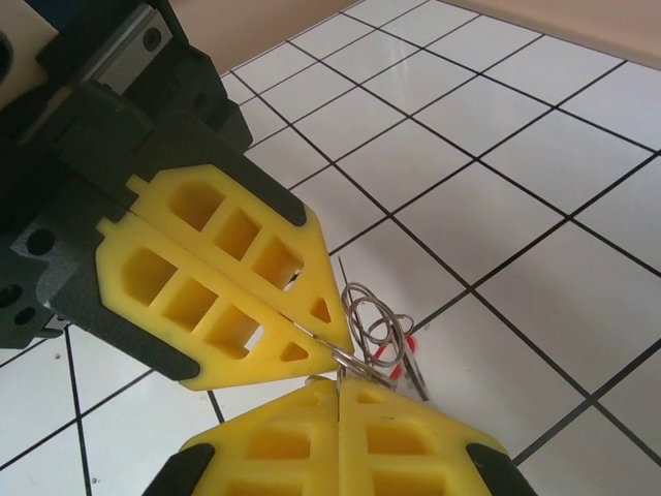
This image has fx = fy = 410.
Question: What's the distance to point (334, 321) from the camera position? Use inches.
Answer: 3.9 inches

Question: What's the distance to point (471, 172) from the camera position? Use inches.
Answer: 14.5 inches

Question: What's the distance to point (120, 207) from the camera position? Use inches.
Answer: 3.5 inches

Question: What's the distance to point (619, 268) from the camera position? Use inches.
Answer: 11.1 inches

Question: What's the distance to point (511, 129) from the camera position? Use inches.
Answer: 15.3 inches

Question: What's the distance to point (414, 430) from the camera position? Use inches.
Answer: 2.8 inches

